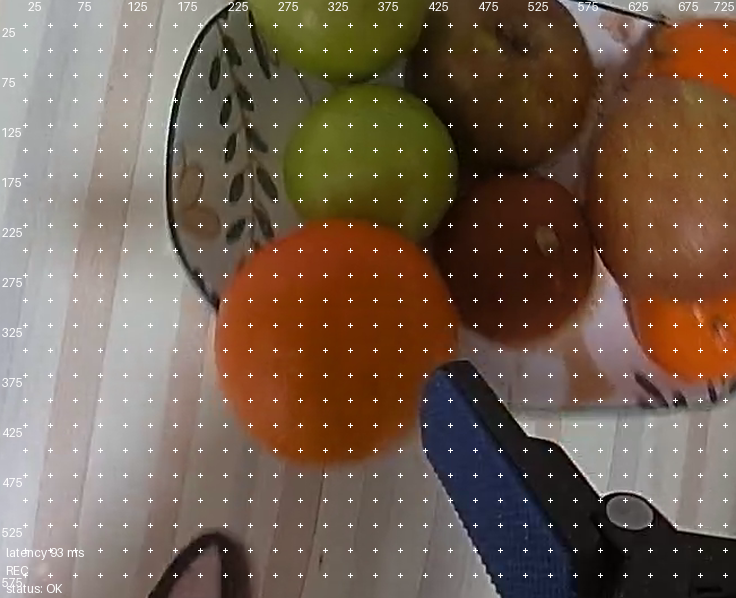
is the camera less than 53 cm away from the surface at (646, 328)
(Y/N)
Y.
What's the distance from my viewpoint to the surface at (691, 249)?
Around 18.3 cm.
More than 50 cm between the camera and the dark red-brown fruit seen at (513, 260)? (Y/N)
N.
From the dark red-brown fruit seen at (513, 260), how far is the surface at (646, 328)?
Around 7.7 cm.
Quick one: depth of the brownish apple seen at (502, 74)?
Around 19.8 cm.
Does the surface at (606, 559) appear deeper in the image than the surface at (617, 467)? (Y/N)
N.
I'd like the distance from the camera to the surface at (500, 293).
Around 20.5 cm.
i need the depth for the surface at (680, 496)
Around 28.1 cm.
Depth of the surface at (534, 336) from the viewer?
Around 21.8 cm.
